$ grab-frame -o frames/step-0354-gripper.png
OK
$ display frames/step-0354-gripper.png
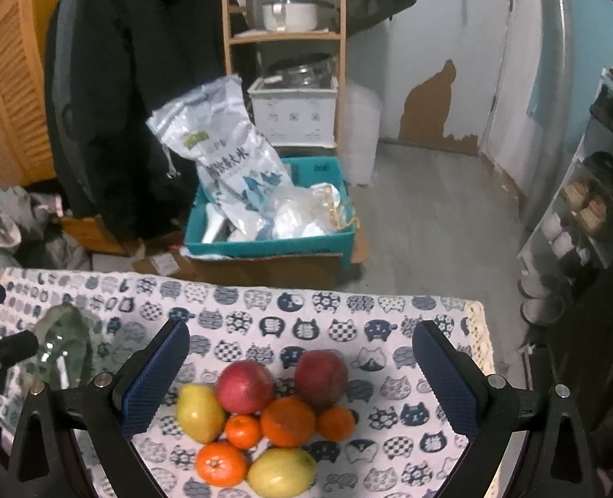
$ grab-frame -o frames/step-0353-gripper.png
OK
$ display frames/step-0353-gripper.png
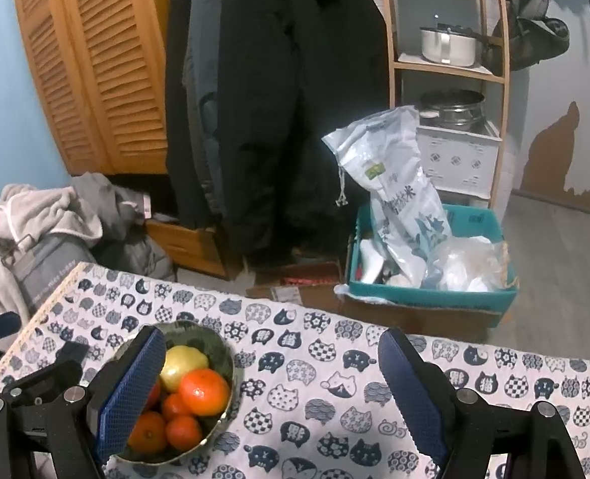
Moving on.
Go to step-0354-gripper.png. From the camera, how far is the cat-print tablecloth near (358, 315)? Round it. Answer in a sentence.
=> The distance from the camera to the cat-print tablecloth near (358, 315) is 38 centimetres.
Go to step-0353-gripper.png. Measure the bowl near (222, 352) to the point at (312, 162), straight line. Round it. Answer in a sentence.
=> The vector from the bowl near (222, 352) to the point at (312, 162) has a length of 42 centimetres.
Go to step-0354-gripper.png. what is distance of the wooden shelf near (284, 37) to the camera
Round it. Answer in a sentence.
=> From the lens, the wooden shelf near (284, 37) is about 51 centimetres away.
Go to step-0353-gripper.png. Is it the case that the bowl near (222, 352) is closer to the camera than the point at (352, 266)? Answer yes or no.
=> Yes
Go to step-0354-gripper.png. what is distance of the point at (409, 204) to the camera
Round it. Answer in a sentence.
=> The depth of the point at (409, 204) is 113 centimetres.
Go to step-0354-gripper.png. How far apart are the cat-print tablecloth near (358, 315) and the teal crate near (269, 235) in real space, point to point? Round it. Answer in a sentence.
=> In the real scene, the cat-print tablecloth near (358, 315) and the teal crate near (269, 235) are separated by 26 centimetres, point to point.
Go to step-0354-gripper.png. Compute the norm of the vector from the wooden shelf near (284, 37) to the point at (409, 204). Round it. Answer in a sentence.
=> As the crow flies, the wooden shelf near (284, 37) to the point at (409, 204) is 85 centimetres.
